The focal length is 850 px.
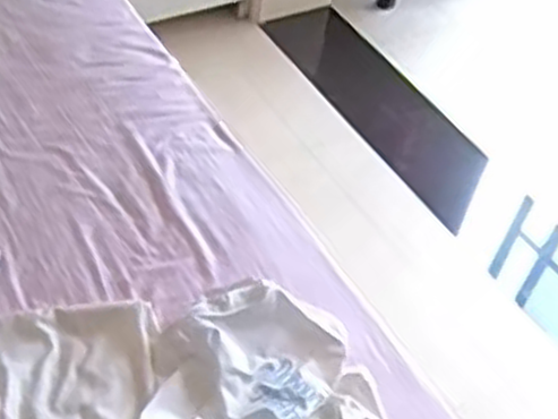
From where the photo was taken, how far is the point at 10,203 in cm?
137.0

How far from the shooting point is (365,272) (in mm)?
2176

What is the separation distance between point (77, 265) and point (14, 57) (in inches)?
21.25

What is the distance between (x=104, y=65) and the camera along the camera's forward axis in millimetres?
1675

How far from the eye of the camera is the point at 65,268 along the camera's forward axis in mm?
1296

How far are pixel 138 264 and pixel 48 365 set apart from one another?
0.25 meters

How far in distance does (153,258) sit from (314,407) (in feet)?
1.19

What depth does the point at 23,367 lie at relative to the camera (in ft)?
3.67

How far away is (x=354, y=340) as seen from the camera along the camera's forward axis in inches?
49.54

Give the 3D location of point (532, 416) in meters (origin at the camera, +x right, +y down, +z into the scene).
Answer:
(0.578, 0.492, 2.147)

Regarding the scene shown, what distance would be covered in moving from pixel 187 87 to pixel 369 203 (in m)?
0.96

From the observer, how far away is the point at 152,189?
1446 mm

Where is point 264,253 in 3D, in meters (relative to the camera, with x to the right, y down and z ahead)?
(-0.027, 0.071, 1.385)

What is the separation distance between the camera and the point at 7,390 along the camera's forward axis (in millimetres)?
1072

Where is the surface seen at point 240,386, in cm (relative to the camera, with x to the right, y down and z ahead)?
(-5.1, 23.8, 114.5)

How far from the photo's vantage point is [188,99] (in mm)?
1641
